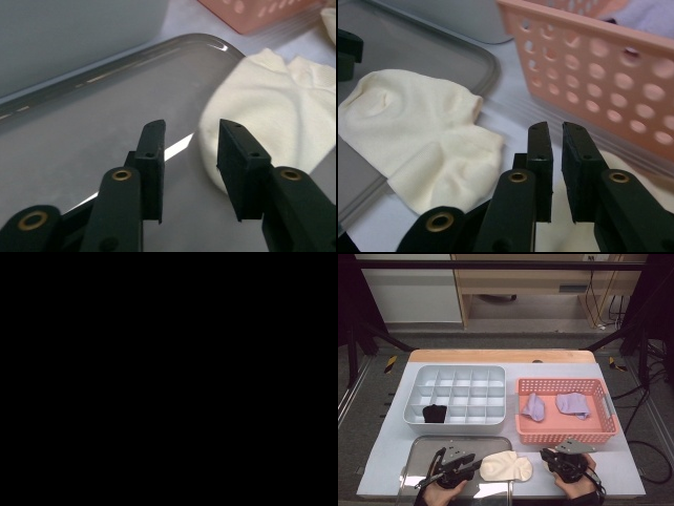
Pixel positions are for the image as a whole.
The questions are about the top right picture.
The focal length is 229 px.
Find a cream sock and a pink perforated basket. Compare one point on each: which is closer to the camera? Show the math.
Cream sock: pixel (419, 136), depth: about 15.7 cm
Pink perforated basket: pixel (639, 105), depth: about 12.0 cm
Comparison: 12.0 < 15.7
Closer to the camera: pink perforated basket
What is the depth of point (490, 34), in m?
0.217
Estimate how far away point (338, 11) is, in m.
0.306
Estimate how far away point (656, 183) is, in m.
0.136
